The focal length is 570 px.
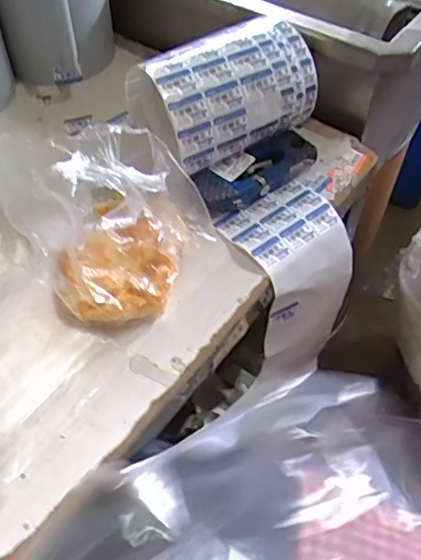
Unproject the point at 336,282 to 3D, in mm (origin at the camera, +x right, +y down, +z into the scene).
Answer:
(119, 2, 547)

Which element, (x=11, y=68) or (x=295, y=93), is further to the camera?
(x=11, y=68)

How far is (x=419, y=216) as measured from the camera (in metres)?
1.551

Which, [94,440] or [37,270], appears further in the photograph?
[37,270]

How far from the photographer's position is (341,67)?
559 mm

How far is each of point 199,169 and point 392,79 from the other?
0.229m

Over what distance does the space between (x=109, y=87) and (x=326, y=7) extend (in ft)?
0.936

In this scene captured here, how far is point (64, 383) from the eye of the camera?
41.8 centimetres

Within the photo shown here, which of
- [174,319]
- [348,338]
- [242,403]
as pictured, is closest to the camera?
[242,403]

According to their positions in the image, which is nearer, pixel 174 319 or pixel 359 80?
pixel 174 319

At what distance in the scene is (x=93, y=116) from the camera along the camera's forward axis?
61.7 centimetres

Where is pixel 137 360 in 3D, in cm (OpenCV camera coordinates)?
(-5.6, 6.1, 43.4)

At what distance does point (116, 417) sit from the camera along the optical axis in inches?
15.98

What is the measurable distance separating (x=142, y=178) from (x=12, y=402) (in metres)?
0.186

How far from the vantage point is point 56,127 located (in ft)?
1.974

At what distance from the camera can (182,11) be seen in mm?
634

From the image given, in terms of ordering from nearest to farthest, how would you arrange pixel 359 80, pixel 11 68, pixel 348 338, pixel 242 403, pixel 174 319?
pixel 242 403
pixel 174 319
pixel 359 80
pixel 11 68
pixel 348 338

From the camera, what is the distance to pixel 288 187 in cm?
55.7

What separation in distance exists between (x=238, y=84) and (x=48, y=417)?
0.311m

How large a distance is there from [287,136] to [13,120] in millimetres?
301

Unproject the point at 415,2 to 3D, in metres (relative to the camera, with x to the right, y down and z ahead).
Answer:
(0.285, -0.387, 0.788)

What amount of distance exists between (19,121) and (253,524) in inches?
19.13

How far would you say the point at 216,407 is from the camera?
1.024m
